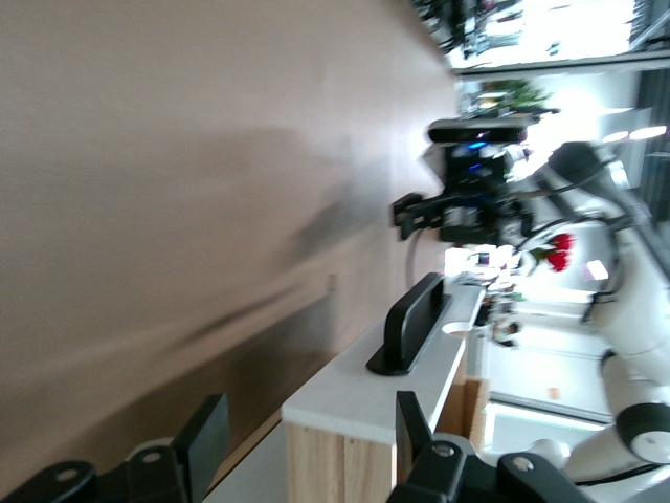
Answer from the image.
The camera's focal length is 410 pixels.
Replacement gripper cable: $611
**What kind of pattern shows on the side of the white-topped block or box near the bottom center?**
Wood grain

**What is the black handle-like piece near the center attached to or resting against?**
The white surface of a wooden object

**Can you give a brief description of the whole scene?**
A camera view turned on its side shows a robot's gripper fingers along the bottom edge, near a white-topped wooden object with a black handle-like piece on it. Another robot arm, white and gray with a black gripper, is on the right. A broad tan surface fills the left side, and a bright room is in the background.

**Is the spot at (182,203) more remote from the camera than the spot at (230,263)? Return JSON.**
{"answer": false}

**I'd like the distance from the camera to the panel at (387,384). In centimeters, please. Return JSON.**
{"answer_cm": 26.5}

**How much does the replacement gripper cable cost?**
The replacement gripper cable costs $611.

